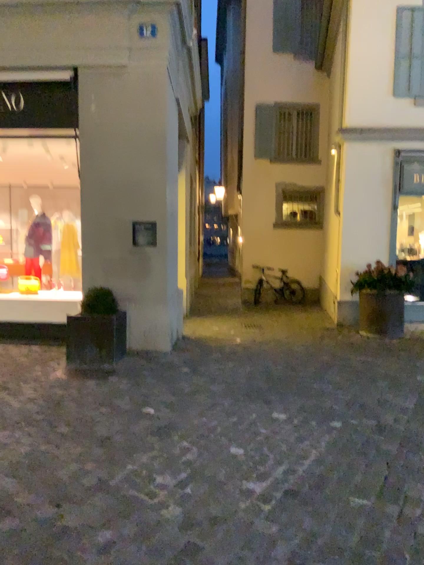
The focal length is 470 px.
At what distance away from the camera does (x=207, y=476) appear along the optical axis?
8.12ft

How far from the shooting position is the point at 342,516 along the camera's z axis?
2.15m

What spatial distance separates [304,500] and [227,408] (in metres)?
1.38

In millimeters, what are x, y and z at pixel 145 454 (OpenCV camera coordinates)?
(-380, 1039, 2738)

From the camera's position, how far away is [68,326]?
4984 millimetres

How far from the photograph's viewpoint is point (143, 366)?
4.77 metres

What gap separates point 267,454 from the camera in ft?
9.07

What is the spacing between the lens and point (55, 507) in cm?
220

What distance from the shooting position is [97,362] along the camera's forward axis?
15.7 ft

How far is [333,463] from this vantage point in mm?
2678

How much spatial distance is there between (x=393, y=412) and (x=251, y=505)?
1831mm

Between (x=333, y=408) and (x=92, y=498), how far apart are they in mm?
2077

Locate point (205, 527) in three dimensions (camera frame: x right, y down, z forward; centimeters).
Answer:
(-2, 109, 204)

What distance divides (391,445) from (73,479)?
1928mm

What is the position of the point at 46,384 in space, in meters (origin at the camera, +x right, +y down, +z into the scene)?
(-1.43, 0.94, 4.08)

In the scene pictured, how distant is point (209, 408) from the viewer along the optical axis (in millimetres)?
3590
